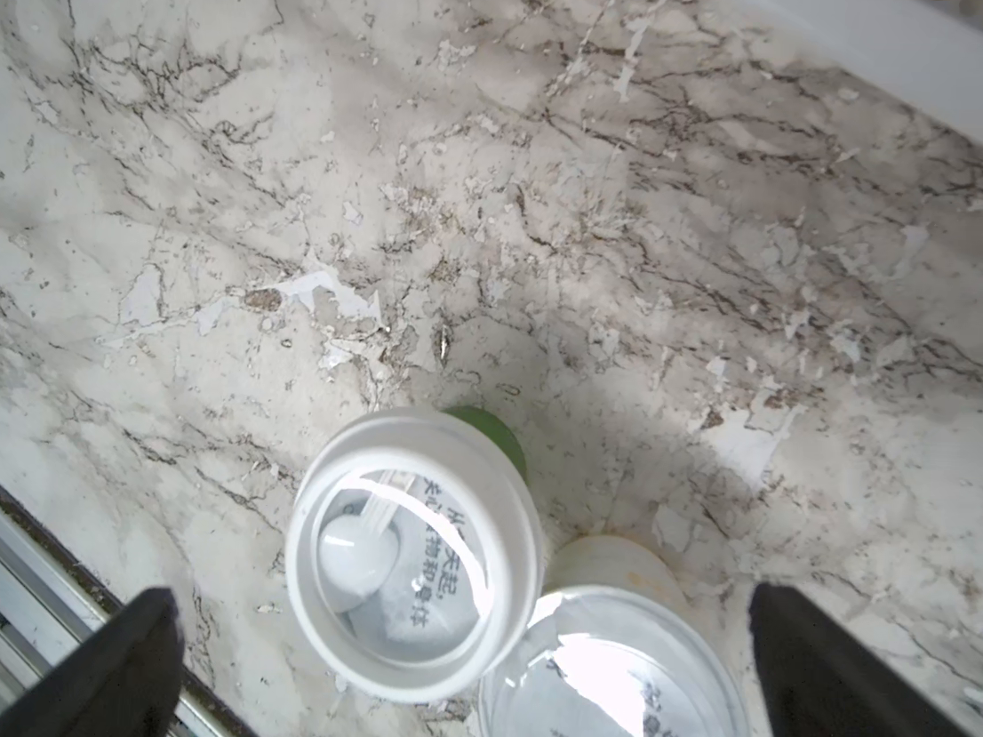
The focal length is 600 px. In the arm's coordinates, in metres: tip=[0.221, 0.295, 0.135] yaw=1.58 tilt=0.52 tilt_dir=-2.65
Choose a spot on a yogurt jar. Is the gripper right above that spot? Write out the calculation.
Yogurt jar: pixel (414, 531)
Going straight down, the gripper lands at: (515, 497)
Offset right in the image ≈ -0.026 m
Offset up in the image ≈ -0.009 m
Image right, in the arm's axes = (cos(yaw), sin(yaw)) = (cos(1.58), sin(1.58)) = (-0.009, 1.000)
Image up, in the arm's axes = (-sin(yaw), cos(yaw)) = (-1.000, -0.009)
Move = offset right × image right + offset up × image up = -0.026 × (-0.009, 1.000) + (-0.009) × (-1.000, -0.009) = (0.009, -0.026) m
Target = tip + move = (0.221, 0.295) + (0.009, -0.026) = (0.230, 0.269) m
Length of the move = √(0.009² + (-0.026)²) = 0.028 m
Lined up (within 0.02 m)? 0.028 ≥ 0.02, so no
